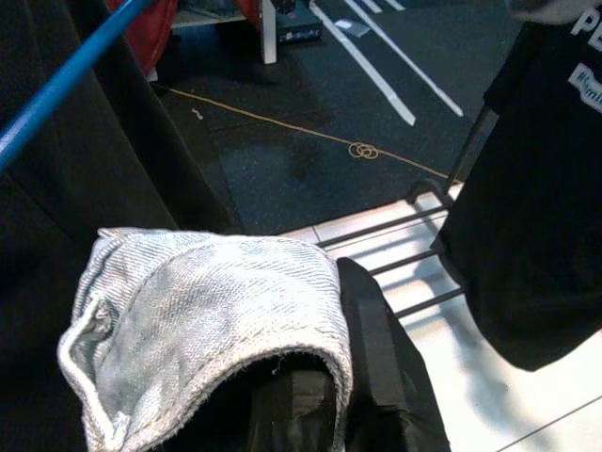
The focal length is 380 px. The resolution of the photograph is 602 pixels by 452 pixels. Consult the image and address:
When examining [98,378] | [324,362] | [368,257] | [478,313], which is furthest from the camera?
[368,257]

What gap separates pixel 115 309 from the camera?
91 mm

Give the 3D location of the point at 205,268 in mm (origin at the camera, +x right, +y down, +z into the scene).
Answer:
(-20, 8, 76)

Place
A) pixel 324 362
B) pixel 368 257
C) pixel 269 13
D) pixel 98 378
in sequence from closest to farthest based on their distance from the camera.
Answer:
pixel 324 362 < pixel 98 378 < pixel 368 257 < pixel 269 13

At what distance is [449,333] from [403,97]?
2.782 feet

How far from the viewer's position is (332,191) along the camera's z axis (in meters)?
1.088

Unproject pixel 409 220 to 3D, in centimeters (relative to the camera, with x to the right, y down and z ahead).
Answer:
(25.9, -1.4, 94.1)

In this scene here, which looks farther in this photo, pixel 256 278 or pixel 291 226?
pixel 291 226

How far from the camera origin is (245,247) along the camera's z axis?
3.21 inches

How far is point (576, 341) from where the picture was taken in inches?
25.56

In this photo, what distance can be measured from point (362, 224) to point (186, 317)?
992 millimetres

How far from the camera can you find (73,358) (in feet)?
0.334

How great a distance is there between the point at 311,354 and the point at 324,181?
105.8 cm

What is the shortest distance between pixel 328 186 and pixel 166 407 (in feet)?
3.401

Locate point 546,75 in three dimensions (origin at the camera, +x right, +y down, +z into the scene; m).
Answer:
(0.378, -0.235, 0.594)

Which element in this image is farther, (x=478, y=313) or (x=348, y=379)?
(x=478, y=313)

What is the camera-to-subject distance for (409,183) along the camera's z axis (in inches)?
44.44

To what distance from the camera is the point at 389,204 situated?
108.9cm

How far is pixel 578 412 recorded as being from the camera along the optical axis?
0.853 meters

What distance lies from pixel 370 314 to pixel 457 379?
92.4 cm

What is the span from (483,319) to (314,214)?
1.578ft

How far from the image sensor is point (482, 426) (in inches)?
32.17
